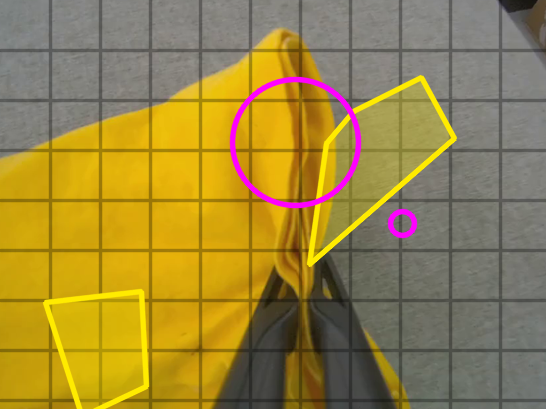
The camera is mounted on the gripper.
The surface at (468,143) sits 16 cm from the camera.
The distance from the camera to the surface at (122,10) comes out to 19 cm.
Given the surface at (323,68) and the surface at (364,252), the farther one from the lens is the surface at (323,68).
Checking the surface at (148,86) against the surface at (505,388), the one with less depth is the surface at (505,388).
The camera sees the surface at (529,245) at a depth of 14 cm.
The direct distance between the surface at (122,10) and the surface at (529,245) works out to 24 cm.
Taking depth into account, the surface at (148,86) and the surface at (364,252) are 13 cm apart.
